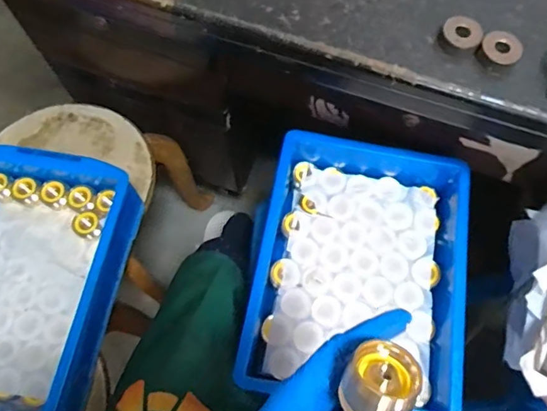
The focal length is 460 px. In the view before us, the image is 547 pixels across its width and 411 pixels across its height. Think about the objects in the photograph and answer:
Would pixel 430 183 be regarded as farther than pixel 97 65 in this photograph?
No

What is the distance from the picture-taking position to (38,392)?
2.032 feet

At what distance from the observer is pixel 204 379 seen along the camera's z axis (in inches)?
22.12

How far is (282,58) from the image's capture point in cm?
48.5

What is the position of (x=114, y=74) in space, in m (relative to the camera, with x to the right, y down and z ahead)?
(-0.287, -0.238, 0.859)

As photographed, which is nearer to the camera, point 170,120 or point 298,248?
point 298,248

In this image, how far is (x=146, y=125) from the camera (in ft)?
3.179

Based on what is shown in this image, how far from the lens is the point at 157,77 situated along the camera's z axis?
2.846 feet

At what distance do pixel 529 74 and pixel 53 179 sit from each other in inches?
24.88

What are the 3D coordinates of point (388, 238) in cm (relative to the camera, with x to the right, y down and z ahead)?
(16.4, 4.7, 64.7)

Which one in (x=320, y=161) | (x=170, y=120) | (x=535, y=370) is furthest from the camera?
(x=170, y=120)

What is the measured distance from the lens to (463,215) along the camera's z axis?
0.592 m

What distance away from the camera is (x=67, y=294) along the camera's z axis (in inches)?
26.20

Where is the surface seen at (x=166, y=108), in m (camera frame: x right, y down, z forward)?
(-0.208, -0.193, 0.927)

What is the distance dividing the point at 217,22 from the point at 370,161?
319 millimetres

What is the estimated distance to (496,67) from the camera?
449mm

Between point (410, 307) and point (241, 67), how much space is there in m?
0.496

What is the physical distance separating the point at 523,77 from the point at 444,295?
29.4 centimetres

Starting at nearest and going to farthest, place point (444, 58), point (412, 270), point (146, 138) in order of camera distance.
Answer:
point (444, 58) → point (412, 270) → point (146, 138)

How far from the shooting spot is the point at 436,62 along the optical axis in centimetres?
45.7

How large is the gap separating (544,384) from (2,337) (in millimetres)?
677

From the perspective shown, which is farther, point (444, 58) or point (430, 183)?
point (430, 183)

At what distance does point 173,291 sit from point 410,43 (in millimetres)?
448
